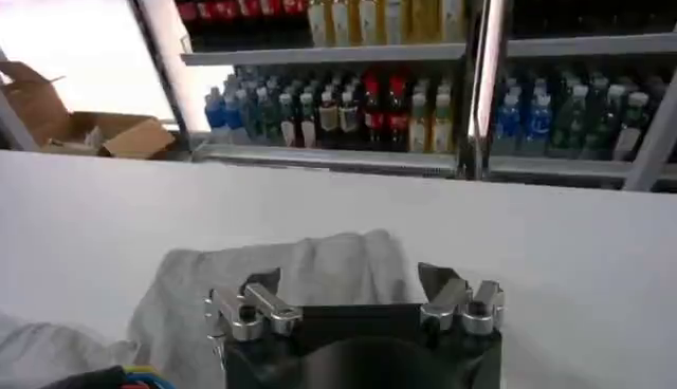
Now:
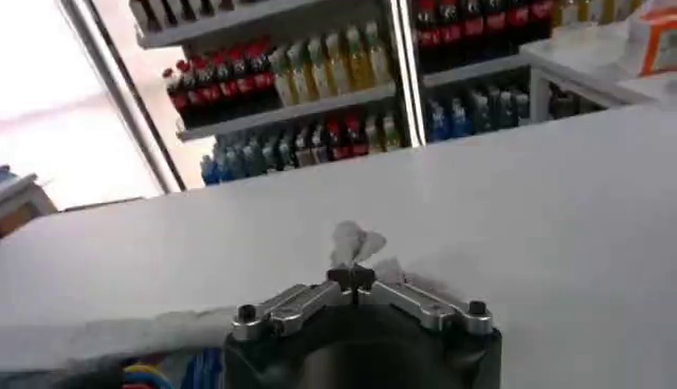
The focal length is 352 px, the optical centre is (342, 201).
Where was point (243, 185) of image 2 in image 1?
[185, 176]
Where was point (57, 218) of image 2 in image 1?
out of view
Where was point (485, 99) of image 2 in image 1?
[583, 90]
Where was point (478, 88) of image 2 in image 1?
[577, 69]
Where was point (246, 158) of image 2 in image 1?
[260, 101]
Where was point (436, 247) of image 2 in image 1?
out of view
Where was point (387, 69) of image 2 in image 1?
[460, 20]
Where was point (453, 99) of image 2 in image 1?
[537, 79]
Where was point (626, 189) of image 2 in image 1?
out of view
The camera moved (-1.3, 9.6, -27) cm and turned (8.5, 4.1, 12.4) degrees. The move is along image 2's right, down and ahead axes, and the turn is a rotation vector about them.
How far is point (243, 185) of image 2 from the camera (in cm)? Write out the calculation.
In image 1: (185, 176)
Lens distortion: small
With the camera's turn undone = (185, 176) rotated by (-8.5, -4.1, -12.4) degrees = (156, 267)
Disparity in x = 156 - 243 = -87 px
Pixels from centre = 156 - 342 = -186 px
Depth = (focal length · move right - pixels from centre · move ahead) / disparity = (352 · (-1.3) - (-186) · (-27)) / (-87) = (-457.6 - 5022) / (-87) = -5479.6 / (-87) = 63.0 cm
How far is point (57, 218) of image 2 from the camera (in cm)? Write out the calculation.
In image 1: out of view, so can't triangulate
Estimated depth ≈ 72.8 cm
